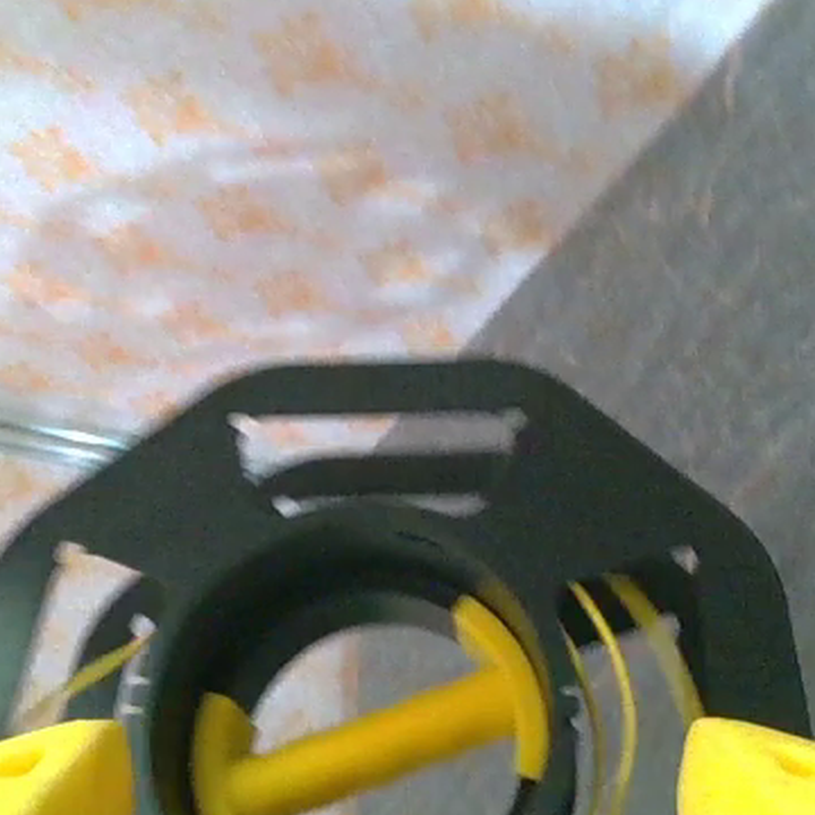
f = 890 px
To line the gripper up with the spool at pixel [395, 483], it needs to move 4 millimeters to the left.
By my estimate, the spool at pixel [395, 483] is 347 millimeters from the camera.
